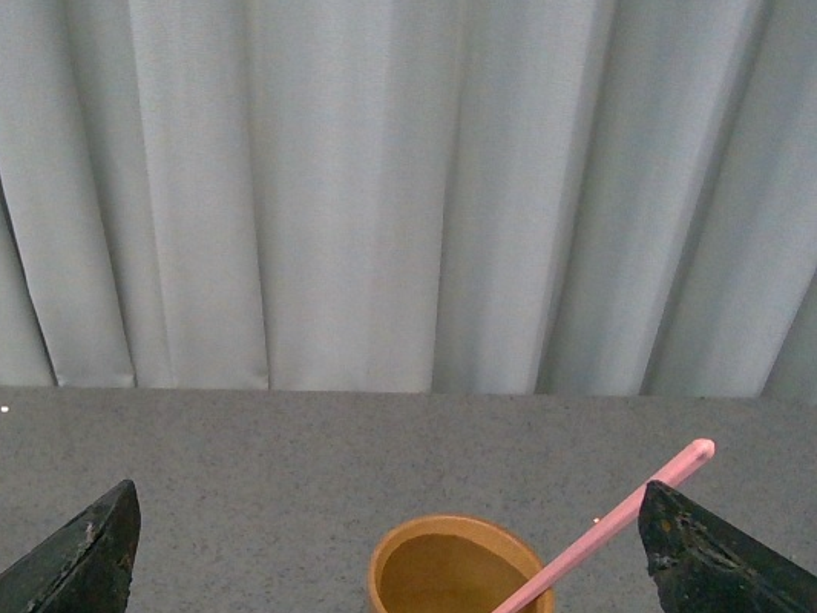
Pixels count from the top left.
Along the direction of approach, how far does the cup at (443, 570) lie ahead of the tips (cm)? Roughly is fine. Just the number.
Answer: 15
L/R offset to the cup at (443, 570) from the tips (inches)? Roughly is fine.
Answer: 2 right
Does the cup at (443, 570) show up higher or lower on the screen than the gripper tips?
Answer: lower
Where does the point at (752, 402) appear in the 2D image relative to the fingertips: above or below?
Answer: above
